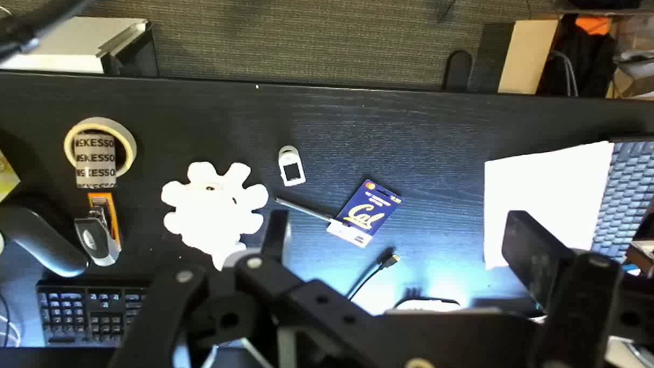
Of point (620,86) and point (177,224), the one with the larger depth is point (620,86).
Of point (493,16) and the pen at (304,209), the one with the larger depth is point (493,16).
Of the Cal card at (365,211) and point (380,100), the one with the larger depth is the Cal card at (365,211).
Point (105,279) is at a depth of 75 cm.
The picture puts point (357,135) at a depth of 67 cm.
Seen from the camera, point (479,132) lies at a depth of 71 cm.
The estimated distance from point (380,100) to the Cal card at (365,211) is 22 cm.
